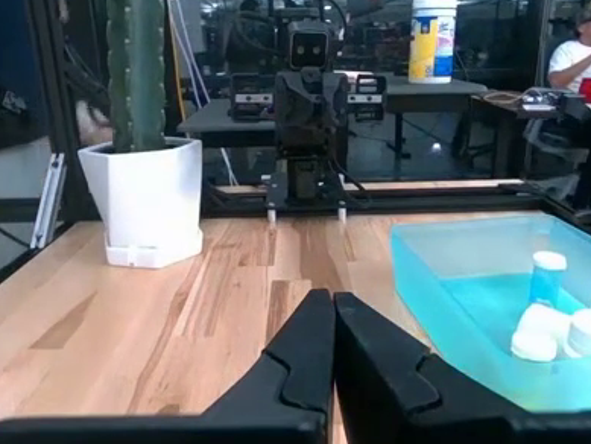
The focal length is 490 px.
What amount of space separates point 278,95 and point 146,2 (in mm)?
178

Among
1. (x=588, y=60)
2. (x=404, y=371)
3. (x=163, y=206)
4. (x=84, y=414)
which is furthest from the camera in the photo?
(x=588, y=60)

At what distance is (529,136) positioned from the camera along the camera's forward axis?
8.281 ft

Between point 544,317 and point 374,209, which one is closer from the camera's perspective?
point 544,317

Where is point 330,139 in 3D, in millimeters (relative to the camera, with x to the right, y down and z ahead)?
(52, -123, 734)

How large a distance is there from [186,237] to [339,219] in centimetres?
24.9

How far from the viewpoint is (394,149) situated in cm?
397.4

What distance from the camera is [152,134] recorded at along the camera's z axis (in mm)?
595

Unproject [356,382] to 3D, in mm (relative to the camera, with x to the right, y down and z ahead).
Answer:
(10, 26, 81)

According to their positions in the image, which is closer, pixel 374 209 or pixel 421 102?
pixel 374 209

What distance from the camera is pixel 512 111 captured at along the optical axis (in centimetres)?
240.7

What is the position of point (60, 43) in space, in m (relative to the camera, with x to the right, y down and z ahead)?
(-0.334, -0.253, 0.692)

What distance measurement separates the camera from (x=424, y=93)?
3.966 ft

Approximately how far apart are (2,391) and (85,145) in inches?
18.00

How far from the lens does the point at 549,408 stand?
1.019ft

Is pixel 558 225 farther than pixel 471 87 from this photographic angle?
No

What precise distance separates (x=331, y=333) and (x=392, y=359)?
14 millimetres

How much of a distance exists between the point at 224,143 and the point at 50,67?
2.005ft

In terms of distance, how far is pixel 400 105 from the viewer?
1220 mm

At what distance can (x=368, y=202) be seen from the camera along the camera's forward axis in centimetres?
80.1

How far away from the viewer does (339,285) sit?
55.1cm

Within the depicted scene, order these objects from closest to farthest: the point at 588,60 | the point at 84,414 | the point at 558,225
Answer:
the point at 84,414
the point at 558,225
the point at 588,60

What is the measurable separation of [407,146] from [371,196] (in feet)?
10.64
